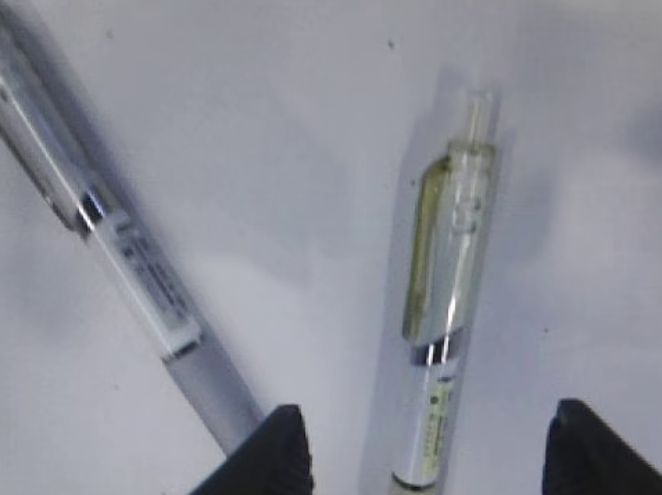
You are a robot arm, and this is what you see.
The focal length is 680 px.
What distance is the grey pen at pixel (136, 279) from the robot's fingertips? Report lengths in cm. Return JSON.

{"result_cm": 8.3}

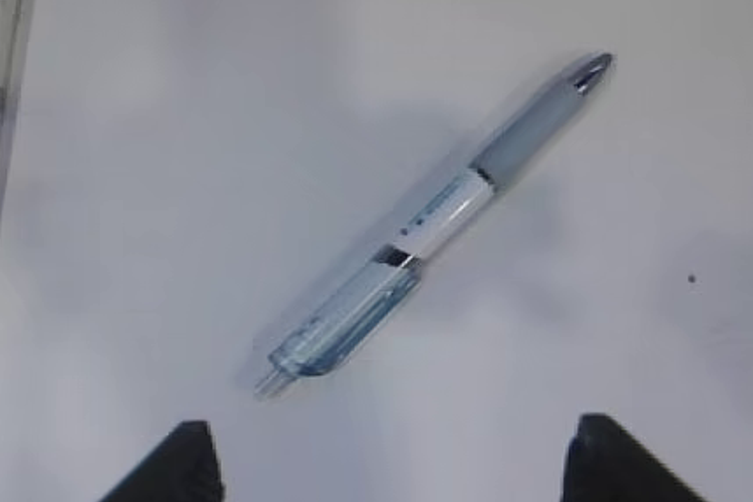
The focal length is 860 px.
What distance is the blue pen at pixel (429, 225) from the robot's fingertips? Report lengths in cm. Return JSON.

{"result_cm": 13.6}

